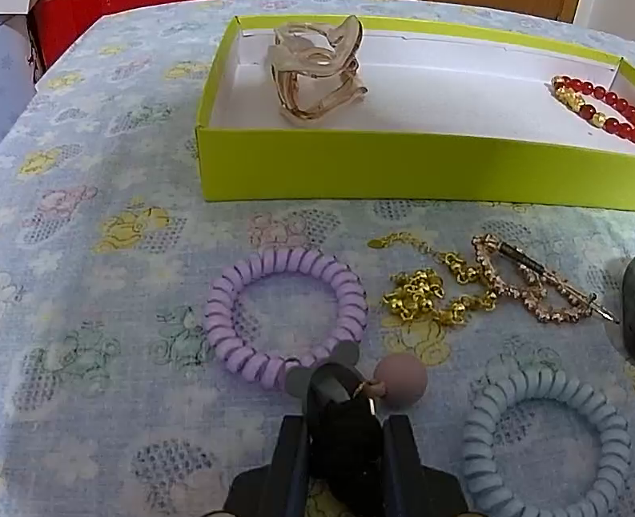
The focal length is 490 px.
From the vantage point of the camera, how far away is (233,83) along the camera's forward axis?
0.274m

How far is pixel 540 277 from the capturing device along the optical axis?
17.0 cm

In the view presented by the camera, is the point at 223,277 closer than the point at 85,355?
No

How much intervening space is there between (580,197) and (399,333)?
4.61 inches

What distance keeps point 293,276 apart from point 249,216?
0.036m

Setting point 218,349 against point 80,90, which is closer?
point 218,349

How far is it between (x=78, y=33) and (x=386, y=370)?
30.38 inches

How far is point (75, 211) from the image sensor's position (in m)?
0.192

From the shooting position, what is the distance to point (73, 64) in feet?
1.036

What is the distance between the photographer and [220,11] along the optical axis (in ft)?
1.282

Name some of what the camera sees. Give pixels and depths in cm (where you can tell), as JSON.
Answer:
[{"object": "purple coil tie", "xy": [285, 314]}, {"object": "pink ball", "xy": [403, 382], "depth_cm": 13.1}, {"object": "blue coil tie", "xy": [547, 458]}, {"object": "lime-green tray", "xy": [463, 166], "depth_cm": 18.7}, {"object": "red bead bracelet", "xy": [607, 110]}]

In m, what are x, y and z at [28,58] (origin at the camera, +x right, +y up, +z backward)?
(-0.439, 0.312, -0.611)

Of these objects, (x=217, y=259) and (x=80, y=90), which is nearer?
(x=217, y=259)

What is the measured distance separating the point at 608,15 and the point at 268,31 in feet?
4.704

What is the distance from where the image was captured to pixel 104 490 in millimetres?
112

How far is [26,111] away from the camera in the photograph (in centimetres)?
26.2

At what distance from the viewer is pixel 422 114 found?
0.254 meters

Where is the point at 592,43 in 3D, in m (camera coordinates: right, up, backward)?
(0.275, 0.227, -0.414)
